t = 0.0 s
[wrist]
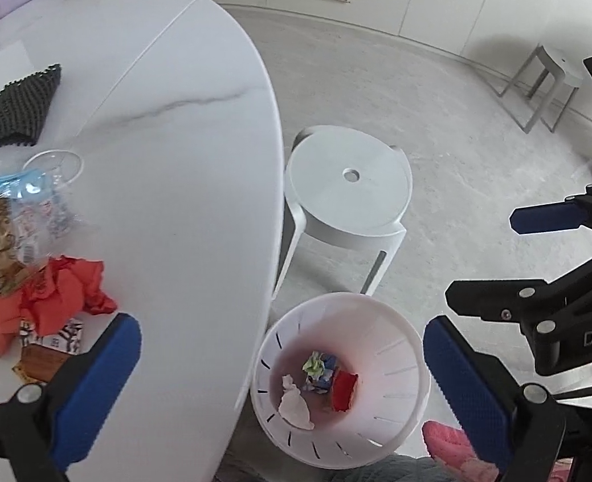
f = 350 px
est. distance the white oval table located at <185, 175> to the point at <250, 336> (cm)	15.3
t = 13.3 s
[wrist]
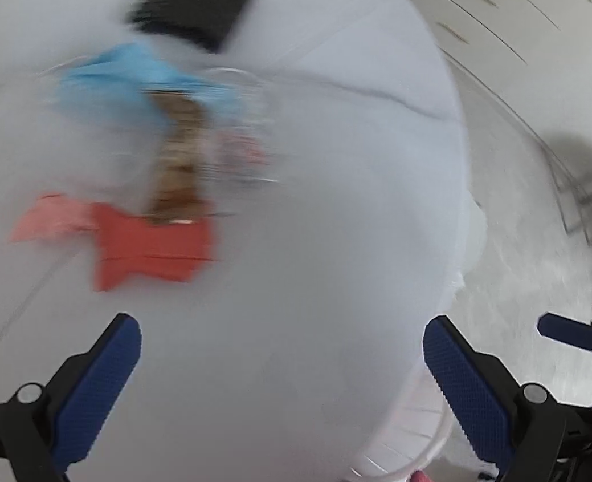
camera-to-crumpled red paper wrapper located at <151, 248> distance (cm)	19.3
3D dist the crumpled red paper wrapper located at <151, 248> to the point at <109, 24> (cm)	26.0
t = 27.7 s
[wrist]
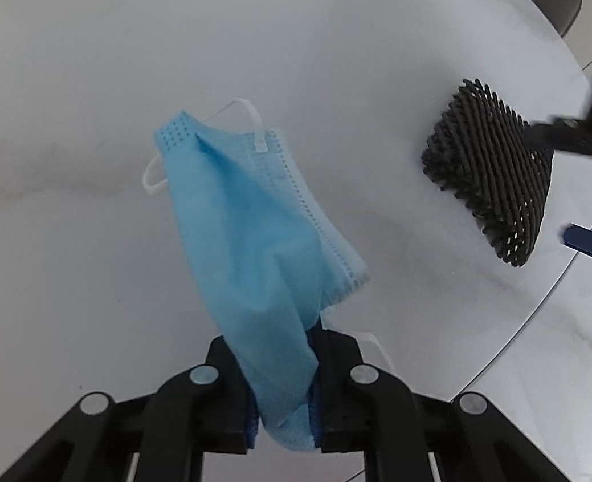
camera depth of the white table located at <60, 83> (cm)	18.8
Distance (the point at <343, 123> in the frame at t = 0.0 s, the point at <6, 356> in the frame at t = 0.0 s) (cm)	138.4
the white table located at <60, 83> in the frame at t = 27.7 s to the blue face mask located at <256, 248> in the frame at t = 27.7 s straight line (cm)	21.9
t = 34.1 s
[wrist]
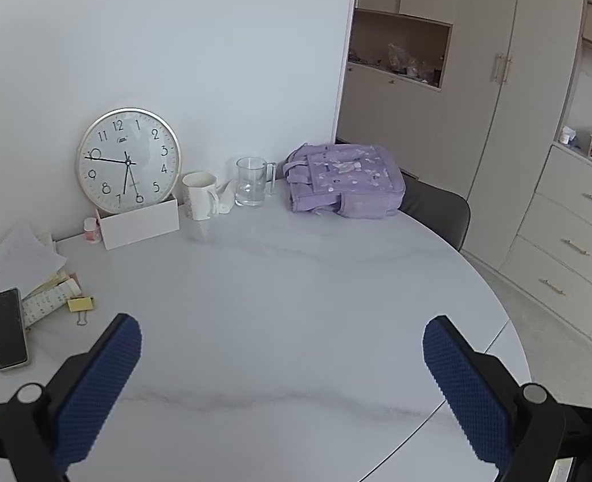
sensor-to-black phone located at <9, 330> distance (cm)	45.6
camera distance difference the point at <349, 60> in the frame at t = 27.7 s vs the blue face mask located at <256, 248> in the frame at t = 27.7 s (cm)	16.3
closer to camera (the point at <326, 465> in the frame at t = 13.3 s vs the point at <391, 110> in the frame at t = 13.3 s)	point at <326, 465> in the frame at t = 13.3 s
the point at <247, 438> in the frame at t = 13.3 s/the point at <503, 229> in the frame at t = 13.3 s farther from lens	point at <503, 229> in the frame at t = 13.3 s
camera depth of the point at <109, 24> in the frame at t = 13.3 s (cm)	27.1
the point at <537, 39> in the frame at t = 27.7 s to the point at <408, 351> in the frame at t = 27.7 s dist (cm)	51.6
